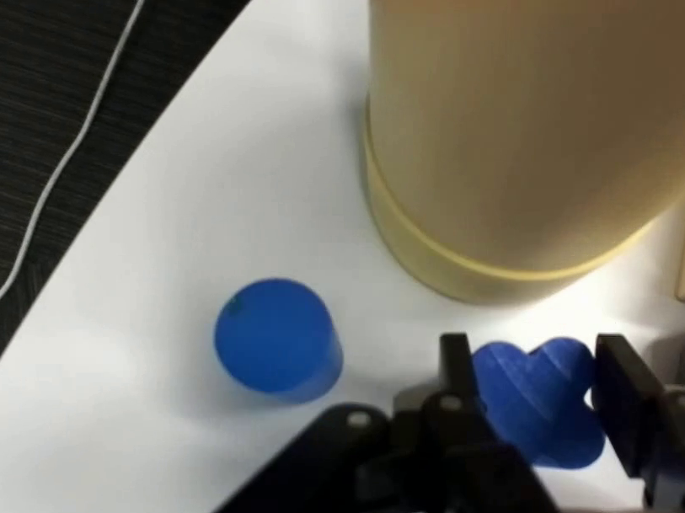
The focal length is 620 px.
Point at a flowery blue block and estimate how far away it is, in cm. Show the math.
Location: (539, 413)
Endpoints: (531, 351), (549, 467)
Apparent size = √((549 - 531)² + (467 - 351)²) = 117 px
Physical size ≈ 3.2 cm
Distance = focal length · physical size / apparent size = 620 · 3.2 / 117 = 17.0 cm
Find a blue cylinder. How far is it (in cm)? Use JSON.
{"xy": [270, 337], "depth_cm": 14.8}
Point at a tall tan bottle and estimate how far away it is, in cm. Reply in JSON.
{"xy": [497, 169], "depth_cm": 12.0}
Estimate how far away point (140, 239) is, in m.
0.220
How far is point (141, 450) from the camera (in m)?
0.207
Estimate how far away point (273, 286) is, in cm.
15.5
